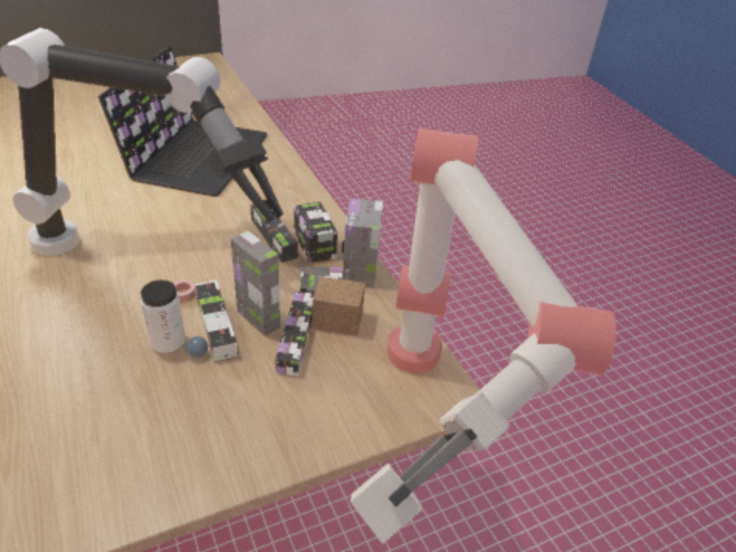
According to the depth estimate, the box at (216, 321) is 116.8 centimetres from the camera.
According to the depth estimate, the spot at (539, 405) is 220.0 centimetres from the camera.
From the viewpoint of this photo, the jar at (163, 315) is 108.7 centimetres away.
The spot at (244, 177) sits 115.5 centimetres from the camera.
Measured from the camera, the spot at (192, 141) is 175.2 centimetres away.
